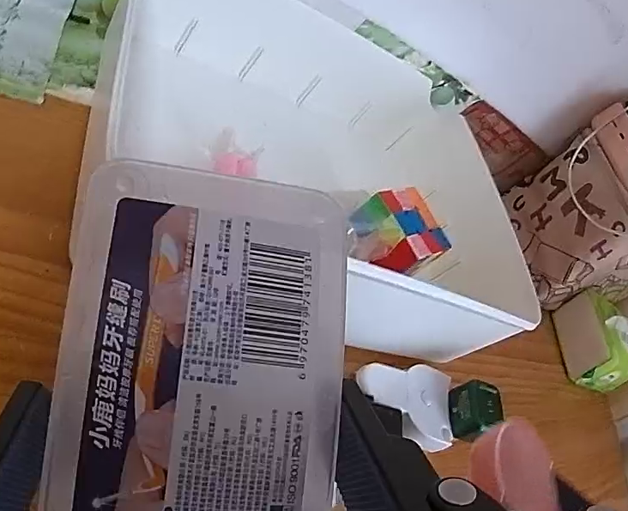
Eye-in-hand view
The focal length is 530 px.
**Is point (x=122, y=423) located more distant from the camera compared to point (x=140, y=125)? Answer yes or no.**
No.

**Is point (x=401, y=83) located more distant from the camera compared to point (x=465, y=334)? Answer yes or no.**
Yes.

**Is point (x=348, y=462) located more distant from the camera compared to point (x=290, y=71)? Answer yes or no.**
No.

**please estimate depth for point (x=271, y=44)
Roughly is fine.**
Looks like 0.40 meters.

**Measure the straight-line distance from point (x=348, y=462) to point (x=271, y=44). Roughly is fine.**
About 0.37 meters apart.

